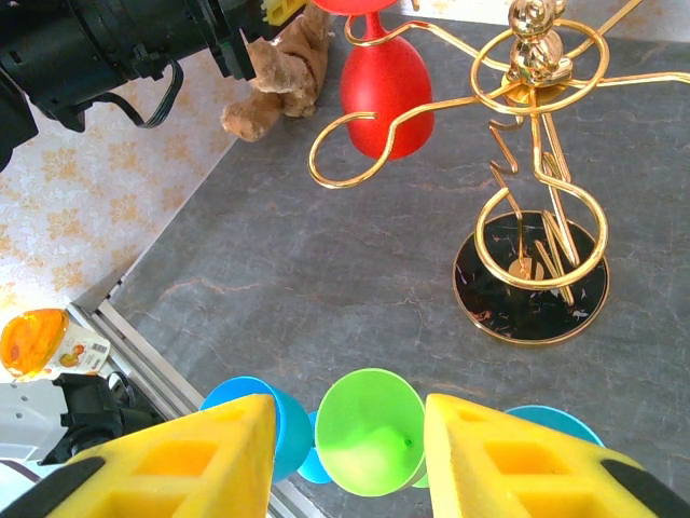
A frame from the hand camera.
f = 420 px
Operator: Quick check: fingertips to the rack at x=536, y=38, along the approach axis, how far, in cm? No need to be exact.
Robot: 16 cm
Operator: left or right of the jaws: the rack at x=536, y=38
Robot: right
